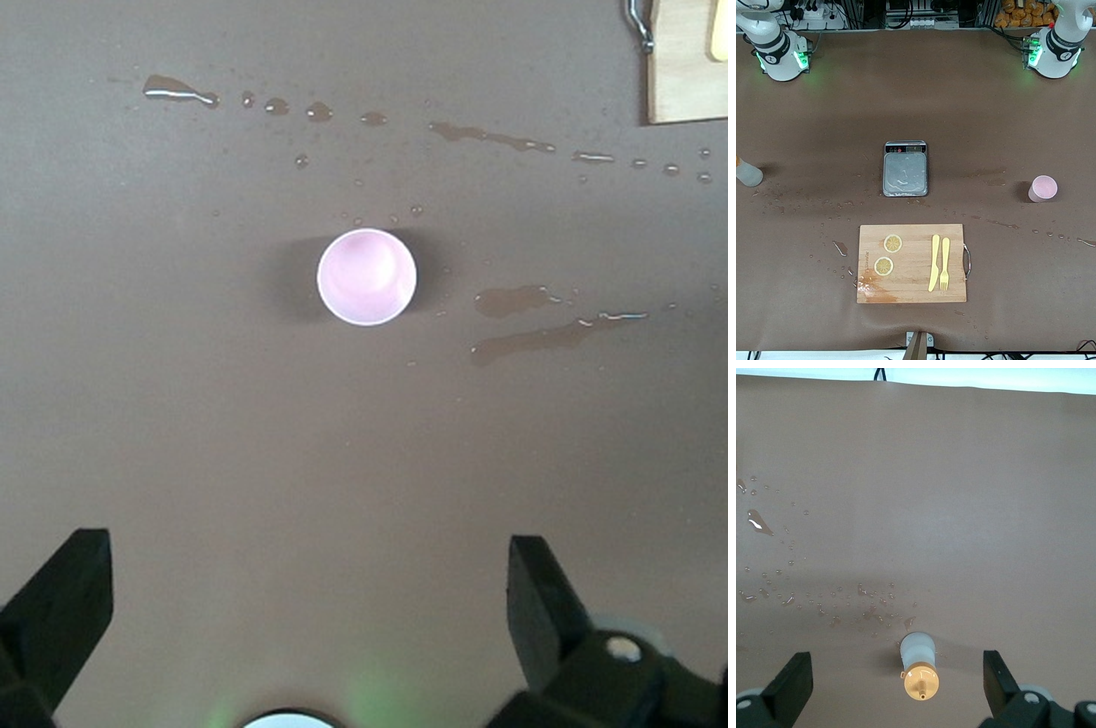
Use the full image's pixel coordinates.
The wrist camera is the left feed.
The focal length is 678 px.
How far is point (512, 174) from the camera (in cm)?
59.4
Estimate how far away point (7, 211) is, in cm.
59.8
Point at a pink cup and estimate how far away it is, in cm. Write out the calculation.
Position in the image: (369, 277)
Edge pixels: (317, 277), (416, 277)
Apparent size = 416 - 317 = 99 px
Actual size: about 8.2 cm
Distance from the camera = focal length * actual size / apparent size = 678 * 8.2 / 99 = 56.2 cm
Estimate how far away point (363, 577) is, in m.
0.68
